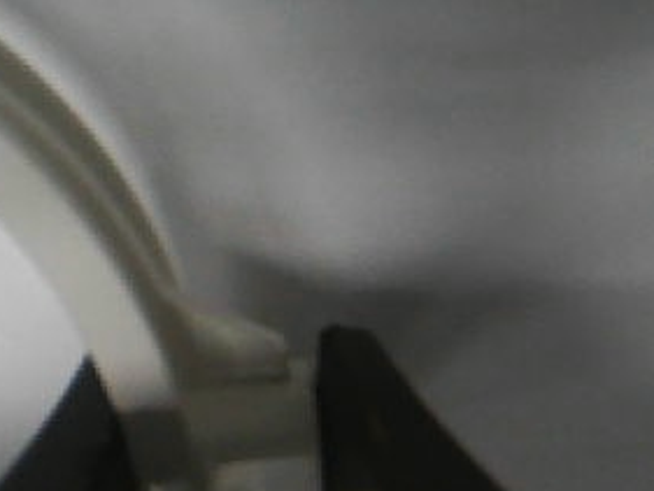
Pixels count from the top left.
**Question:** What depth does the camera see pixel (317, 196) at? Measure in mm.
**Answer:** 127

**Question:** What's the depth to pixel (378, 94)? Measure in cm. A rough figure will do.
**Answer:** 12

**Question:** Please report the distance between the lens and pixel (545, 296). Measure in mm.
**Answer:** 129

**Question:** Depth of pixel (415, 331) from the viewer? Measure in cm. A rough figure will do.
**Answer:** 13

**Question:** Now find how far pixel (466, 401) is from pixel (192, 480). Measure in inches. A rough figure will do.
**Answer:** 2

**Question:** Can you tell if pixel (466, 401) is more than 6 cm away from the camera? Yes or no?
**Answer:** yes

